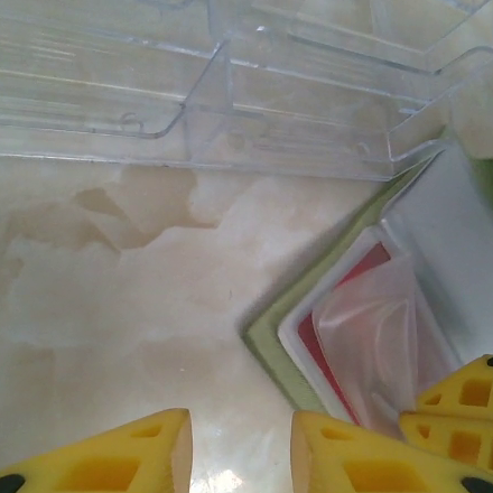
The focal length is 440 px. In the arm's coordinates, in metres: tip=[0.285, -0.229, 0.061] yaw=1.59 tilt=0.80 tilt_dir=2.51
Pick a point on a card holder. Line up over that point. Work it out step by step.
Card holder: at (272, 346)
Going straight down, the gripper lands at: (158, 404)
Error right in the image ≈ 0.041 m
Error up in the image ≈ 0.017 m
Image right, in the arm's axes = (cos(yaw), sin(yaw)) = (cos(1.59), sin(1.59)) = (-0.019, 1.000)
Image up, in the arm's axes = (-sin(yaw), cos(yaw)) = (-1.000, -0.019)
Move = error right × image right + error up × image up = 0.041 × (-0.019, 1.000) + 0.017 × (-1.000, -0.019) = (-0.018, 0.041) m
Goal = tip + move = (0.285, -0.229) + (-0.018, 0.041) = (0.267, -0.188) m
Distance to move = √((-0.018)² + 0.041²) = 0.045 m
Lined up before moving (within 0.02 m)? 0.045 ≥ 0.02, so no
